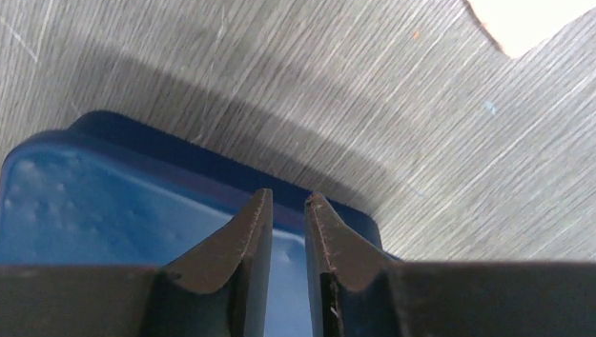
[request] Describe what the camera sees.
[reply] A glossy blue object with rounded corners, possibly a tray, bin or lid, rests on a worn grey surface with fine streaks. Two dark gripper fingers reach in from the bottom edge, in front of the blue object. Part of a pale, flat item shows at the top right.
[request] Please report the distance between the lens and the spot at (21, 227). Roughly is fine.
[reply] About 15 cm.
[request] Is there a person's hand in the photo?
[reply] No, there isn't.
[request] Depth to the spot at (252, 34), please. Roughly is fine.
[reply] About 18 cm.
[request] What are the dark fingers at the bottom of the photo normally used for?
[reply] They are normally used for grasping and holding objects.
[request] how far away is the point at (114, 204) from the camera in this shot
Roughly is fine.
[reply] About 14 cm.
